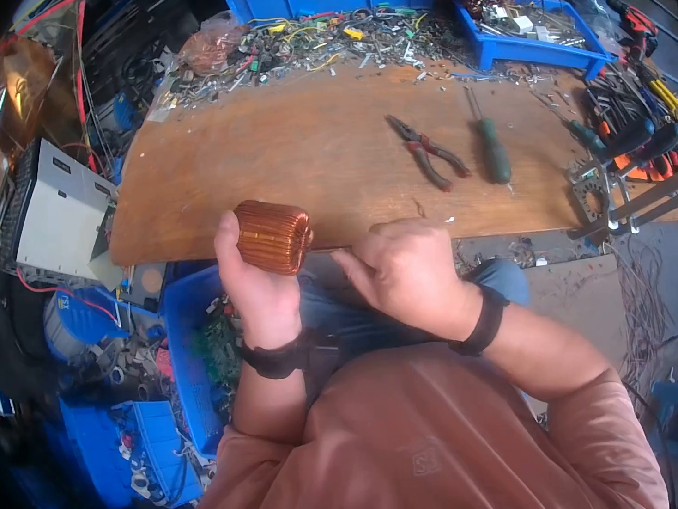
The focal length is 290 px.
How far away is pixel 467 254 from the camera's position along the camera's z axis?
3.422ft

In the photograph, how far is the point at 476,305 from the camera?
22.5 centimetres

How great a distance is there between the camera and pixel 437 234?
221mm

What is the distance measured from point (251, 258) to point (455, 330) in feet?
0.608

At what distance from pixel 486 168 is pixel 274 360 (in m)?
0.372

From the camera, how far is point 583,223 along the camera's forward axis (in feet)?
1.009

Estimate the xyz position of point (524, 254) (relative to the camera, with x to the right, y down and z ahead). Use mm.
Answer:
(733, 3, 959)

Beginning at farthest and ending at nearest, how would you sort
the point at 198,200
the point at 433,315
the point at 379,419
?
the point at 198,200 > the point at 379,419 > the point at 433,315

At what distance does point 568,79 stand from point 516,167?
299 mm

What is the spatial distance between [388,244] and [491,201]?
0.237 meters

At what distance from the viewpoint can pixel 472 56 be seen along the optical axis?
0.403 metres

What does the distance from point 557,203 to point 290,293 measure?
394 mm

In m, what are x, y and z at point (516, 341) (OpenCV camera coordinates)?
(0.156, 0.081, 0.211)

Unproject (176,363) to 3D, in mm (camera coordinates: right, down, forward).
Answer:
(-566, 365, 804)

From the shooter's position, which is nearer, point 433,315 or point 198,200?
point 433,315

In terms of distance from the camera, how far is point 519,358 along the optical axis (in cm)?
21.0

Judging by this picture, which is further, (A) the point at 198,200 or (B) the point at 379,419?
(A) the point at 198,200

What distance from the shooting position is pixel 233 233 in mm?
227

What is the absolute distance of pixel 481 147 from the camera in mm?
366

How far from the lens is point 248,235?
237 millimetres

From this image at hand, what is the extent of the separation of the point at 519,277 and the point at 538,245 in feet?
1.914

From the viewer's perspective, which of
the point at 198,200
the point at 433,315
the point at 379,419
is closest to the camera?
the point at 433,315
